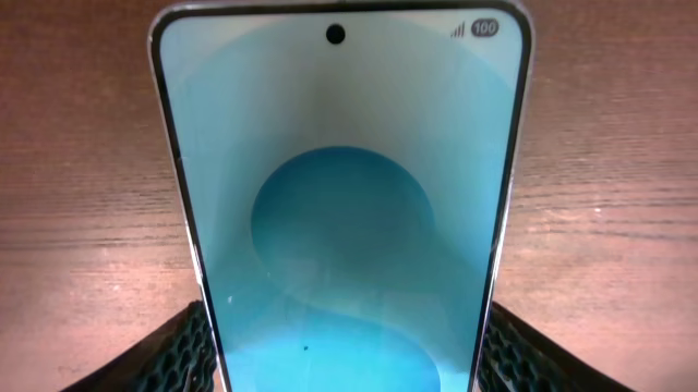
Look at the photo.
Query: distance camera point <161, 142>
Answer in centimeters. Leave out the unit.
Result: 16.7
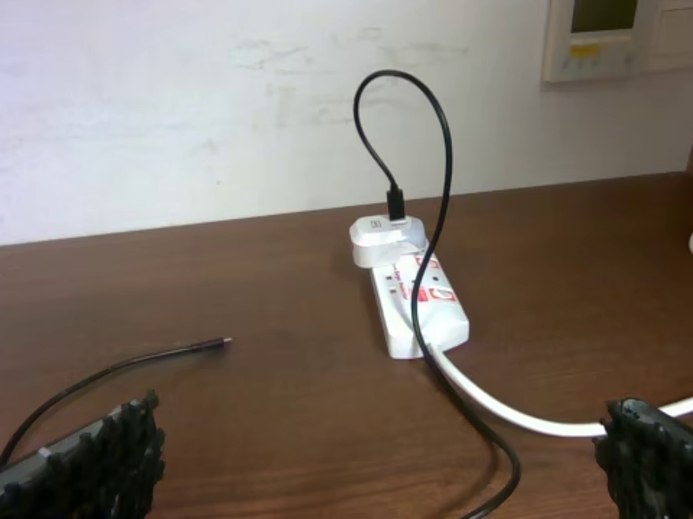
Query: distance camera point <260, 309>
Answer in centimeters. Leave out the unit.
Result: 43.7
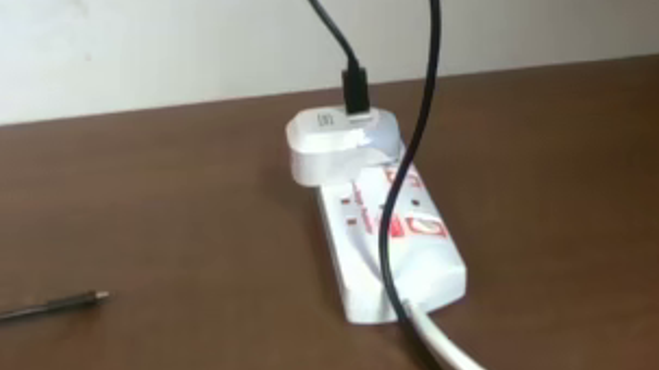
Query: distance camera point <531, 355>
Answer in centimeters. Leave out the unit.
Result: 33.8
